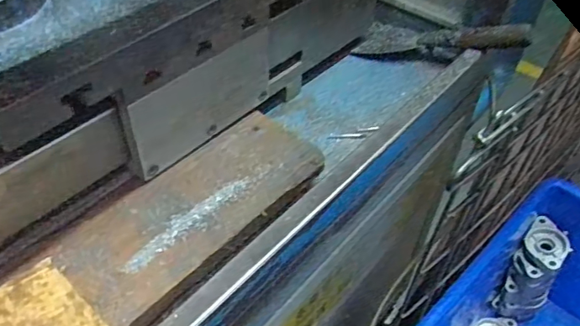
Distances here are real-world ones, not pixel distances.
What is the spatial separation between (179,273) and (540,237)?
0.720 m

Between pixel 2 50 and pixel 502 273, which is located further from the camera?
pixel 502 273

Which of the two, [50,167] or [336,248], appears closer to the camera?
[50,167]

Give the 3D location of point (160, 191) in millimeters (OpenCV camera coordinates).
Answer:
(-127, 28, 503)

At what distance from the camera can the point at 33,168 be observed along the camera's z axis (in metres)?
0.416

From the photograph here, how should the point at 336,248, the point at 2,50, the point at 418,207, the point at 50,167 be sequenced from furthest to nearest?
the point at 418,207, the point at 336,248, the point at 50,167, the point at 2,50

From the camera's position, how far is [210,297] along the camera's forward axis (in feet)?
1.393

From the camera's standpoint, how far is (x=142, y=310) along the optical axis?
416 mm

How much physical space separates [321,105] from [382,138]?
134mm

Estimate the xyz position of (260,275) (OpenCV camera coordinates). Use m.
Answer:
(-0.027, 0.100, 0.462)

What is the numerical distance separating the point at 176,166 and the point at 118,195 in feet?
0.214

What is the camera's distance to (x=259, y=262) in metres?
0.448

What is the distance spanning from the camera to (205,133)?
1.766 ft

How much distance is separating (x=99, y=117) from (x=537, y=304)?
0.853 metres

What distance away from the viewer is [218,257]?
469 mm

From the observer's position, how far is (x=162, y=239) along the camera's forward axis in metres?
0.462

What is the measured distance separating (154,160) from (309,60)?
0.262m

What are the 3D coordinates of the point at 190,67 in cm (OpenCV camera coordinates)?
(-9.1, -8.7, 47.2)

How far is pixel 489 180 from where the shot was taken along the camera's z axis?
0.561 metres

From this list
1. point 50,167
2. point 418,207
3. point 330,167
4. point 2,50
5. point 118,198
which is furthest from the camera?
point 418,207

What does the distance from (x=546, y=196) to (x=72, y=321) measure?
77.4 cm

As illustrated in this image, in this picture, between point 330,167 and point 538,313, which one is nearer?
point 330,167

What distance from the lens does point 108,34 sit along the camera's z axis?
40.1 cm
